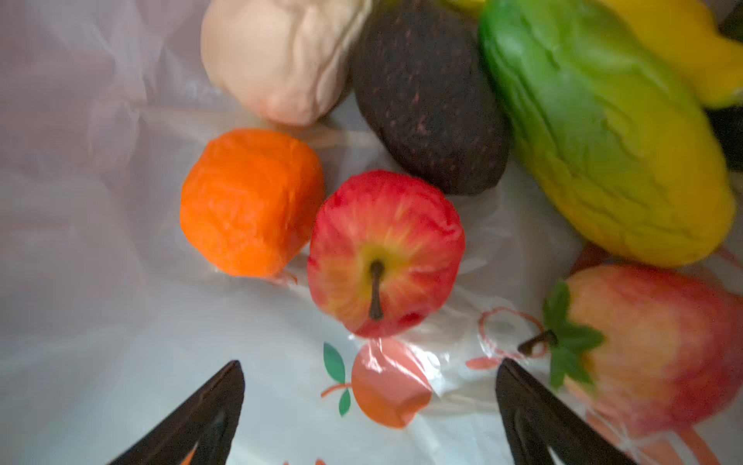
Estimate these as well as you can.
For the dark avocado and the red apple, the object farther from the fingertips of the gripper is the dark avocado.
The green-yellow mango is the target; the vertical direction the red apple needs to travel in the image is up.
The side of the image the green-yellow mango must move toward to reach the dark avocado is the left.
